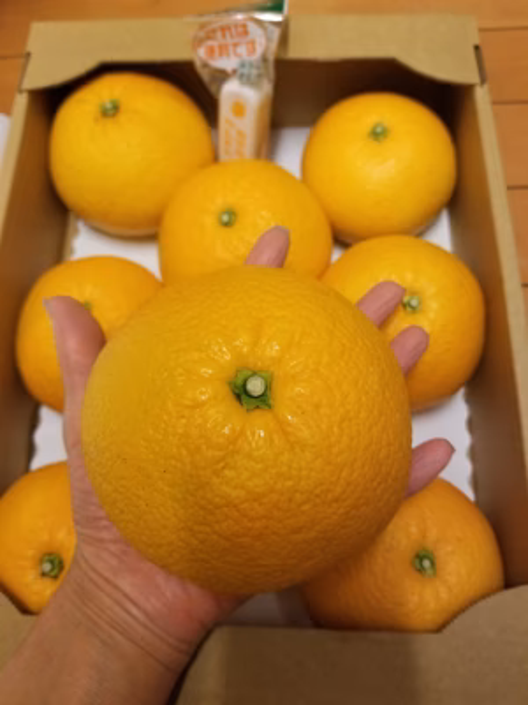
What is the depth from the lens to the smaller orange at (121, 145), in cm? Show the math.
Edges: (49, 154), (214, 154)
Actual size across the line of sight ≈ 11.0 cm
Size in the image = 214 − 49 = 165 px
Focal length ≈ 530 px
Distance = focal length × actual size / size in the image = 530 × 11.0 / 165 = 35.3 cm
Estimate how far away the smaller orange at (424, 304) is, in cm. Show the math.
Edges: (356, 243), (457, 391)
Actual size across the line of sight ≈ 10.5 cm
Size in the image = √((457 − 356)² + (391 − 243)²) = 179 px
Distance = focal length × actual size / size in the image = 530 × 10.5 / 179 = 31.1 cm
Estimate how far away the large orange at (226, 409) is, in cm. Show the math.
Edges: (82, 430), (411, 430)
Actual size across the line of sight ≈ 10.7 cm
Size in the image = 411 − 82 = 329 px
Distance = focal length × actual size / size in the image = 530 × 10.7 / 329 = 17.2 cm
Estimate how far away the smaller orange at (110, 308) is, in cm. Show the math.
Edges: (140, 264), (32, 397)
Actual size across the line of sight ≈ 10.1 cm
Size in the image = √((140 − 32)² + (397 − 264)²) = 171 px
Distance = focal length × actual size / size in the image = 530 × 10.1 / 171 = 31.3 cm
